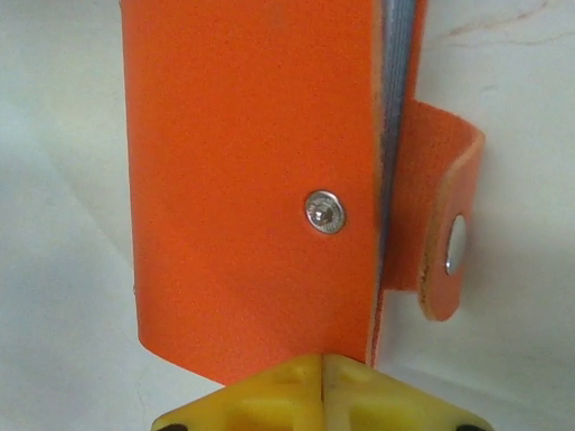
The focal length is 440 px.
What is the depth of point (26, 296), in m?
0.175
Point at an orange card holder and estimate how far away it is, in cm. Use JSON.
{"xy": [254, 48], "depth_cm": 8.2}
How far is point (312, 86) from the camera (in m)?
0.080
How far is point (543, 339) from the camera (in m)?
0.089
